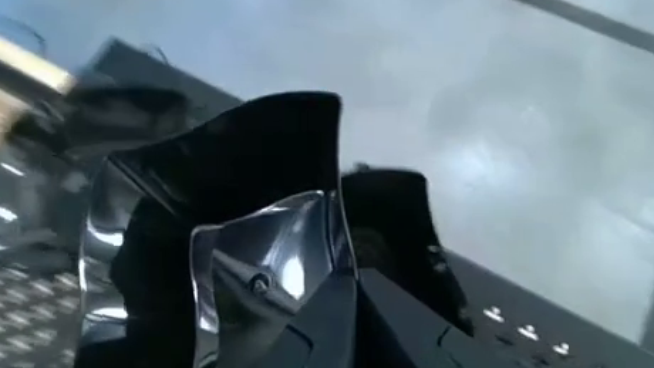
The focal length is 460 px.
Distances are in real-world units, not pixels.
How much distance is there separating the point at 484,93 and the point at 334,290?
1056 mm

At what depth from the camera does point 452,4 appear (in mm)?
1163

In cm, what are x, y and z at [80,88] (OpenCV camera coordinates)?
(-23.2, -8.9, 43.0)

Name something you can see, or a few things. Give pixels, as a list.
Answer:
- glossy black wavy-edged mini plate [225, 236]

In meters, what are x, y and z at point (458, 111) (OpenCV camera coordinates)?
(0.290, -0.159, 1.037)

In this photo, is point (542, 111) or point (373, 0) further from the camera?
point (373, 0)

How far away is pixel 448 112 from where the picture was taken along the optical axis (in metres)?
1.03

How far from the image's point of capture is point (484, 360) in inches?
2.47

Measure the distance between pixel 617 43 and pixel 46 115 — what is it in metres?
1.21

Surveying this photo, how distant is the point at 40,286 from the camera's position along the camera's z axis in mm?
355

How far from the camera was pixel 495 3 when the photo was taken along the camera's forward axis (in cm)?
116.6

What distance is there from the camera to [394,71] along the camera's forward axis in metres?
1.08

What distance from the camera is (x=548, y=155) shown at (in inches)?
39.17

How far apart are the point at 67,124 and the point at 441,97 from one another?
0.82 metres

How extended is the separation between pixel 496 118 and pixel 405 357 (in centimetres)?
104.6

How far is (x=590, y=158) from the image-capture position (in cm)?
99.5

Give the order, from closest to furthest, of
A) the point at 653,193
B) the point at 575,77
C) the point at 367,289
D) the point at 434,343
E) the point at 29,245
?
the point at 434,343 → the point at 367,289 → the point at 29,245 → the point at 653,193 → the point at 575,77

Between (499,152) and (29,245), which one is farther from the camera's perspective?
(499,152)
